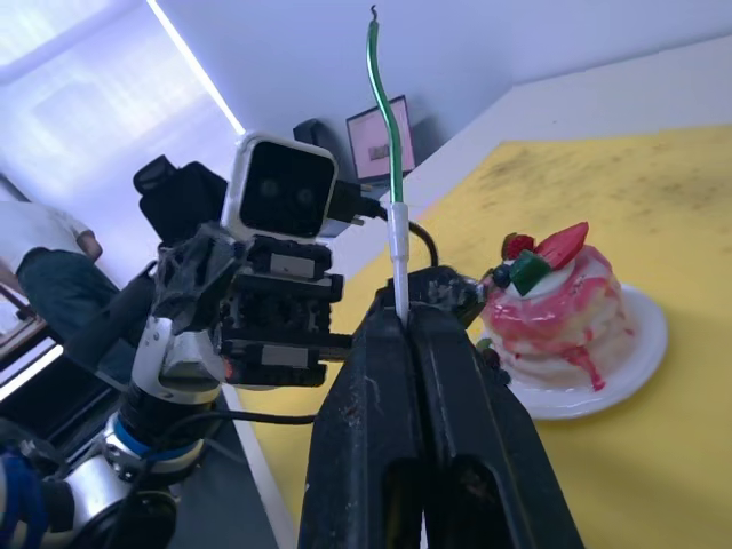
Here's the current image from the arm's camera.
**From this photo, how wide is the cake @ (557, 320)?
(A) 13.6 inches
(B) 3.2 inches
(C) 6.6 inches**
B

